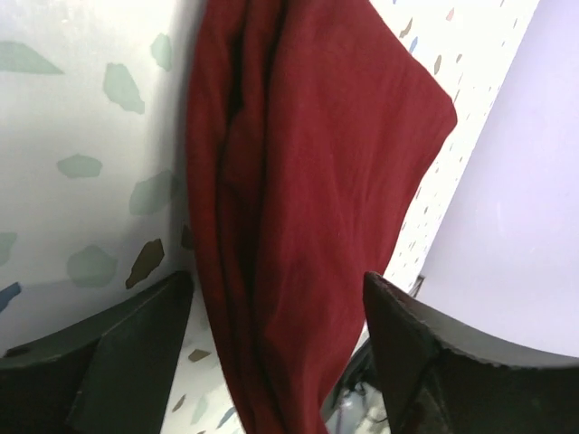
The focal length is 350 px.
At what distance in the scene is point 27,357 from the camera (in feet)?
0.211

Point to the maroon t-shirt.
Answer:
(308, 163)

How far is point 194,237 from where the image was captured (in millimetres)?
128

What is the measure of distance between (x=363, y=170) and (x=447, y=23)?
0.167m

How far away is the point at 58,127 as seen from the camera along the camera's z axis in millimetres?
88

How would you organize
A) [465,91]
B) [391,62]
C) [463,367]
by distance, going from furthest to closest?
[465,91] > [391,62] > [463,367]

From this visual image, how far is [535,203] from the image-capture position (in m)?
0.655

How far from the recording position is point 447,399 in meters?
0.068

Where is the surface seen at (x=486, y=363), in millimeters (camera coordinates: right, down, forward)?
(31, 23, 56)

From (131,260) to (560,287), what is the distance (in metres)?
0.788

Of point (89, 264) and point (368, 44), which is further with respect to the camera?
point (368, 44)

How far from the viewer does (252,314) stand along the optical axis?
0.137 meters

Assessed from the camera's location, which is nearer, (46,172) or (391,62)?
(46,172)

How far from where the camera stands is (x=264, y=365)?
0.469 feet

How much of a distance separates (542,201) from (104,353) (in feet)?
2.499

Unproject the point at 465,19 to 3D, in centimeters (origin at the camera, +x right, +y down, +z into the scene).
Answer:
(15.0, -17.7, 30.8)

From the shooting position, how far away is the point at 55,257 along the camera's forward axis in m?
0.101

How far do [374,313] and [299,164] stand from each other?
0.061 meters
